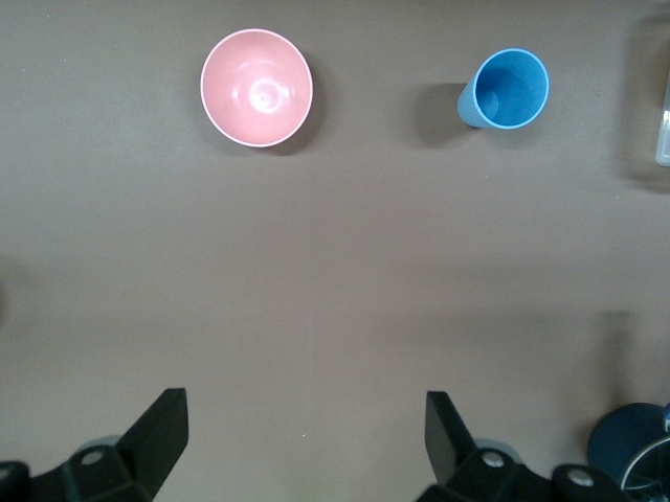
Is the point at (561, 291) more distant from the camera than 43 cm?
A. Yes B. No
A
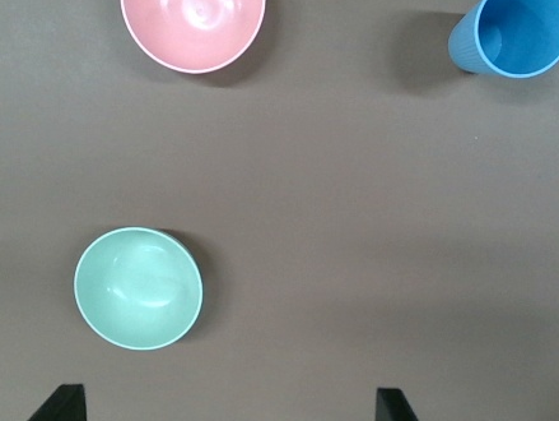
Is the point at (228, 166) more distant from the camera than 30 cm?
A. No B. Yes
B
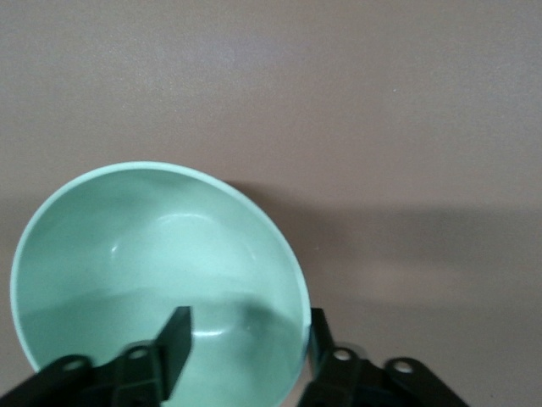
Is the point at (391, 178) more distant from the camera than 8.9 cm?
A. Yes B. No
A
